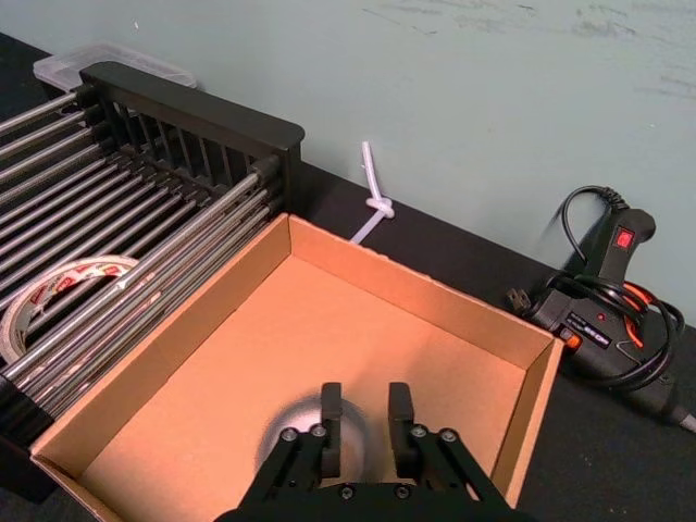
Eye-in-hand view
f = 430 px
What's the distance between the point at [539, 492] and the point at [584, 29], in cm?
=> 25.3
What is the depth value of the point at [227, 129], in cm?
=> 29.3
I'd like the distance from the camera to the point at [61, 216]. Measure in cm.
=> 34.1
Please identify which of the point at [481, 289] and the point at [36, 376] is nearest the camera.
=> point at [36, 376]
